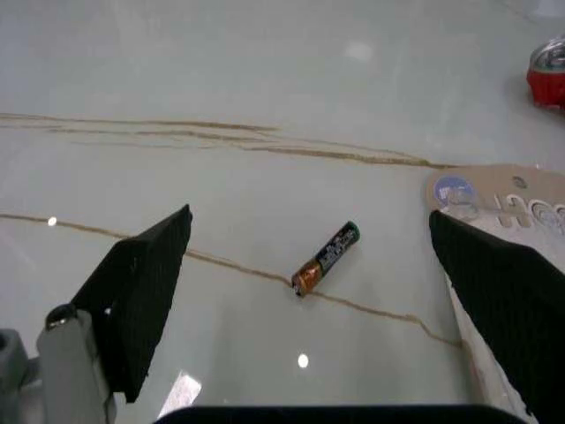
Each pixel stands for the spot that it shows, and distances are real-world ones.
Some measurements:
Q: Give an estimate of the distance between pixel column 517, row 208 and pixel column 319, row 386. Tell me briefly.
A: About 14.3 centimeters.
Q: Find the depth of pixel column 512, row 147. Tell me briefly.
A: Depth: 20.1 centimeters.
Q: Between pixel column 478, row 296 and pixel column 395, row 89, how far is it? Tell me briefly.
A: Best guess: 18.3 centimeters.
